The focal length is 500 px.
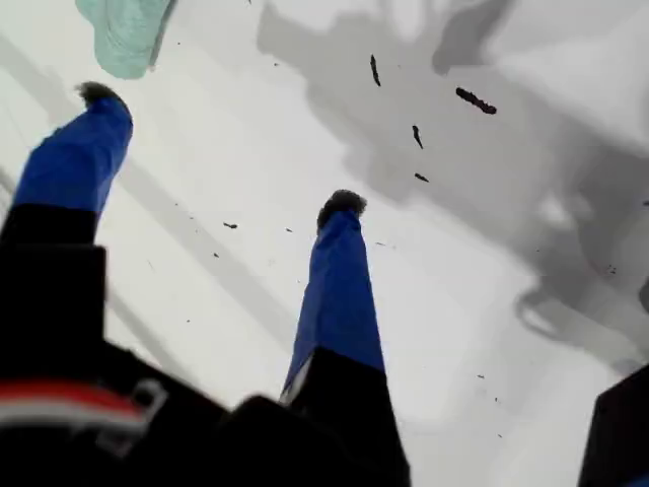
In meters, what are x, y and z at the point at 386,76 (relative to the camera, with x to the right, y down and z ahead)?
(0.023, -0.059, 0.176)

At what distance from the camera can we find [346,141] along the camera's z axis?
0.652 ft

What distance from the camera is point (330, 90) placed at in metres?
0.191

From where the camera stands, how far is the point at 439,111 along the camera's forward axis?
17.2cm

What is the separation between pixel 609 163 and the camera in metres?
0.152

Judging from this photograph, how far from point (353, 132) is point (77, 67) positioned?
16.0cm

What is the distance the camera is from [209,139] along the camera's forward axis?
0.238 meters

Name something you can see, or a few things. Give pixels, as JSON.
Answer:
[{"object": "tshirt", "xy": [128, 36]}]

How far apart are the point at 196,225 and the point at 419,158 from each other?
0.142m

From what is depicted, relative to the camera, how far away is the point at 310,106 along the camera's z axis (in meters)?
0.199

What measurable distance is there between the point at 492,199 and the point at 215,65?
5.00 inches

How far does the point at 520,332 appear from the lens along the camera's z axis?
0.201 metres

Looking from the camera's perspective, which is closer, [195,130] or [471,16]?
[471,16]

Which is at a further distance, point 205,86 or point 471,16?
point 205,86

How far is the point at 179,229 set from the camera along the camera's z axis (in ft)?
0.940

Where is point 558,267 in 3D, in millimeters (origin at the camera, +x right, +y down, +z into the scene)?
(84, 9, 178)

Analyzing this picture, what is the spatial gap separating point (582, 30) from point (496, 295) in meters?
0.099
